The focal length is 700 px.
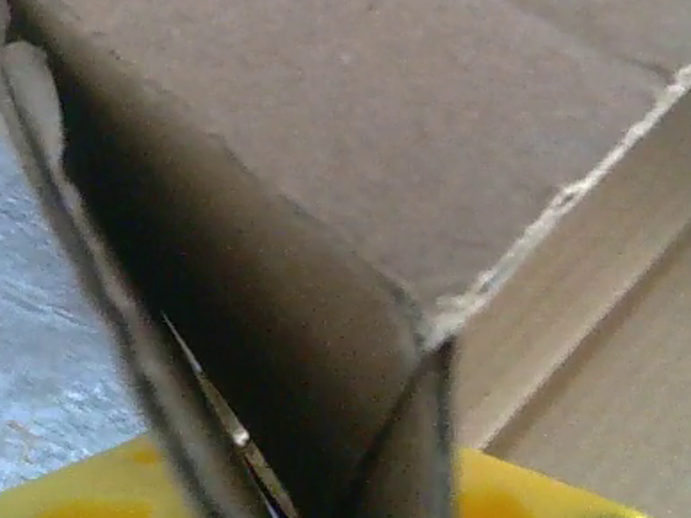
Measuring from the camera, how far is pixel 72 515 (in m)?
0.07

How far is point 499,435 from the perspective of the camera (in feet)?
0.66

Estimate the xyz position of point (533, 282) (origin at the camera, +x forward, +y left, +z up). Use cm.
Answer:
(21.3, -5.4, -0.6)

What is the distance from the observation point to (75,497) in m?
0.07

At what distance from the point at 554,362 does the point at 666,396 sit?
0.03m

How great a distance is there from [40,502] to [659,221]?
0.20 m

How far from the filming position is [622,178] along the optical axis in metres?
0.23

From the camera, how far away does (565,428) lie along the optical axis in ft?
0.67

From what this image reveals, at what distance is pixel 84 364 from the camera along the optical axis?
0.19m

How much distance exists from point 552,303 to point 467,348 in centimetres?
2.9

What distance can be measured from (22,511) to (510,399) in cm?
15.7

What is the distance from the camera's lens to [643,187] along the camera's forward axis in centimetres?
22.8

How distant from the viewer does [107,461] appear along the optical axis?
0.08 m

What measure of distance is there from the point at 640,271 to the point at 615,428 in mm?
47

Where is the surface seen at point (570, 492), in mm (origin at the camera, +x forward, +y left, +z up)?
(73, -22, -23)

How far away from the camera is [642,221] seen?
22.5cm

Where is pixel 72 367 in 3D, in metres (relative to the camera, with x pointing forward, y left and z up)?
(0.190, 0.076, -0.030)
